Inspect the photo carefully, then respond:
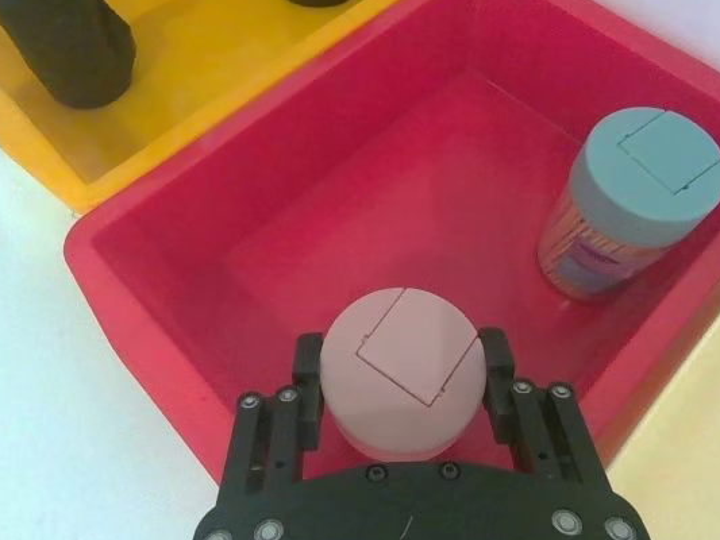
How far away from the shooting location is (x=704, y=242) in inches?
7.32

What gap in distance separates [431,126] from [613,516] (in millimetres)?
229

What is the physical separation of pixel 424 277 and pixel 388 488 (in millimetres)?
154

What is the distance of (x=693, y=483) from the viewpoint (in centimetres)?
21.2

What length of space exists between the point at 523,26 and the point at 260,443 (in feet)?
0.74

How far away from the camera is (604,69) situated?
0.772ft

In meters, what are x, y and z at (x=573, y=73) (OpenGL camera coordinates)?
(0.104, 0.096, -0.251)

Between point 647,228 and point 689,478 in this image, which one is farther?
point 689,478

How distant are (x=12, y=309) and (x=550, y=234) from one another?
255 mm

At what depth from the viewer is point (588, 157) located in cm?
17.9

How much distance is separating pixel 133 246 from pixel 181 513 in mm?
112

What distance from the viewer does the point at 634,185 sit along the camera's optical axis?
17.2 centimetres

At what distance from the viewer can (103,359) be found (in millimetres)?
249

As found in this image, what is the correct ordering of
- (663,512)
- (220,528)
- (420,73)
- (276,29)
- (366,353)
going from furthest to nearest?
(276,29) → (420,73) → (663,512) → (366,353) → (220,528)

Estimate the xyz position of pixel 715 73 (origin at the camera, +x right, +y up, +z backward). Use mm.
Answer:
(150, 83, -213)

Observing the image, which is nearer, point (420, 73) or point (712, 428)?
point (712, 428)

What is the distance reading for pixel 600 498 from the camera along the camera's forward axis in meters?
0.10

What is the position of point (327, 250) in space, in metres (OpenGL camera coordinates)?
(-0.016, 0.010, -0.265)

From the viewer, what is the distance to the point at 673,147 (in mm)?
177

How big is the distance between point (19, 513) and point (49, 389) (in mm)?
51

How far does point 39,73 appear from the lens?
282 mm

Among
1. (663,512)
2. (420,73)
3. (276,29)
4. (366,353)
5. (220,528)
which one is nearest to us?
(220,528)

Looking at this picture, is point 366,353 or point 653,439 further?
point 653,439
